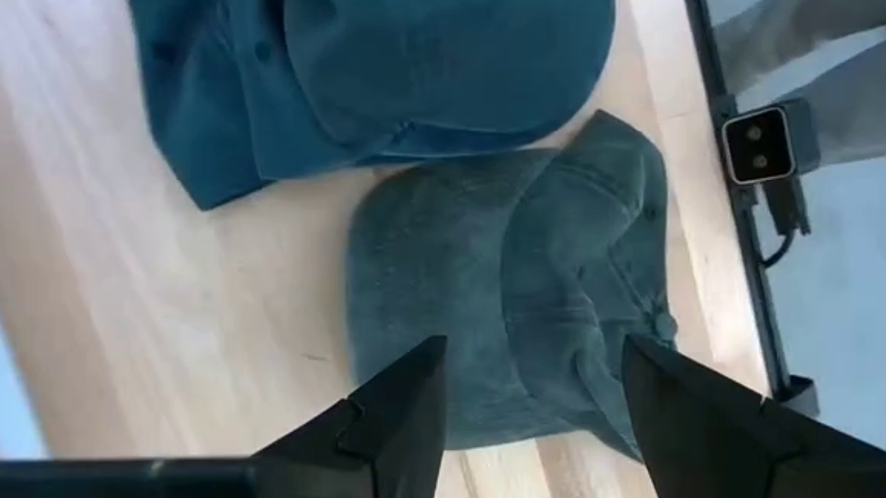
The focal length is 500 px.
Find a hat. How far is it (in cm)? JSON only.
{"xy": [505, 252], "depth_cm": 22.0}
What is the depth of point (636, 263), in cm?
29.8
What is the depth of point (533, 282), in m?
0.219
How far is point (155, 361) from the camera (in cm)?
23.0
